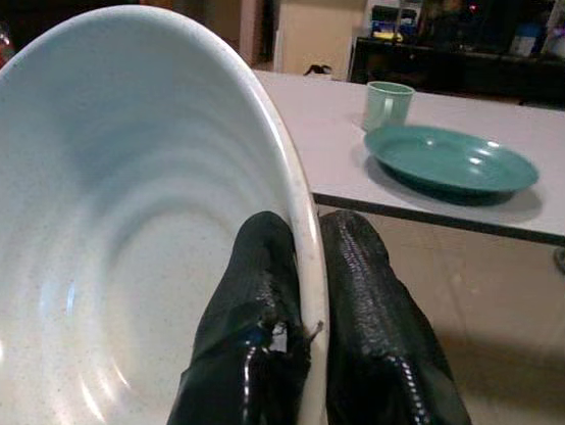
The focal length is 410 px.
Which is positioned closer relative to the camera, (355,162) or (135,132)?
(135,132)

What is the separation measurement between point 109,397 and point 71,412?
0.013 meters

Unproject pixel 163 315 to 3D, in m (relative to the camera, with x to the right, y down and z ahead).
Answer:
(-0.037, 0.032, 0.130)

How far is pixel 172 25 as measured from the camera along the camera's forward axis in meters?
0.089

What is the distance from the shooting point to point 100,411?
12.8 centimetres

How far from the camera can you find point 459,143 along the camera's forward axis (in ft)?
1.953

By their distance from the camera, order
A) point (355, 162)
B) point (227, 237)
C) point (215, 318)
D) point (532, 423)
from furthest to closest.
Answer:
point (532, 423) → point (355, 162) → point (227, 237) → point (215, 318)

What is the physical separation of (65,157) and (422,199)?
0.410 m

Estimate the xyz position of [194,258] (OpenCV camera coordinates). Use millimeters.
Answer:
(-27, 14, 126)

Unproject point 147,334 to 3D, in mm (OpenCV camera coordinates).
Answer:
(-43, 39, 132)

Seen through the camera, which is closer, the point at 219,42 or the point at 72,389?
the point at 219,42

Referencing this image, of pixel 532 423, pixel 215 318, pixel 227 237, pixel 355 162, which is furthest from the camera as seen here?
pixel 532 423

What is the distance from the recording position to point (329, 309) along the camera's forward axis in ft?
0.219

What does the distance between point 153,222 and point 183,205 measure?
0.58 inches

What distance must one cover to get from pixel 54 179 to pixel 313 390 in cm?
12.5

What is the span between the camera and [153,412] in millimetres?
124

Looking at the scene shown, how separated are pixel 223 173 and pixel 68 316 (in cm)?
7.9

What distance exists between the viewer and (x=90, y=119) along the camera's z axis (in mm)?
133

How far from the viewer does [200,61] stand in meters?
0.092

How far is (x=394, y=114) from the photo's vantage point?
2.095ft

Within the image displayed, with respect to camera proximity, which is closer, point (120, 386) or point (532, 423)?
point (120, 386)

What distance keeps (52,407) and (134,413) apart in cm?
2.8

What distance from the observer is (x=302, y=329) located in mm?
62
